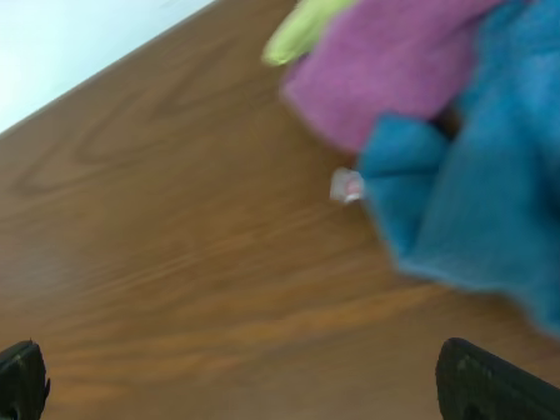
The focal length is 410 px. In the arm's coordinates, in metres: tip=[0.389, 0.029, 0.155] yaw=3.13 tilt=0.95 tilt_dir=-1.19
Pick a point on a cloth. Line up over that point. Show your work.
Cloth: pixel (504, 205)
Spot straight below the gripper: (370, 391)
Error right in the image ~ 0.080 m
Error up in the image ~ 0.081 m
Image right, in the arm's axes = (cos(yaw), sin(yaw)) = (cos(3.13), sin(3.13)) = (-1.000, 0.012)
Image up, in the arm's axes = (-sin(yaw), cos(yaw)) = (-0.012, -1.000)
Move = error right * image right + error up * image up = 0.080 * (-1.000, 0.012) + 0.081 * (-0.012, -1.000) = (-0.081, -0.080) m
Goal = tip + move = (0.389, 0.029) + (-0.081, -0.080) = (0.308, -0.051) m
Length of the move = sqrt((-0.081)**2 + (-0.080)**2) = 0.114 m
Lined up before moving (within 0.02 m)? 0.114 >= 0.02, so no
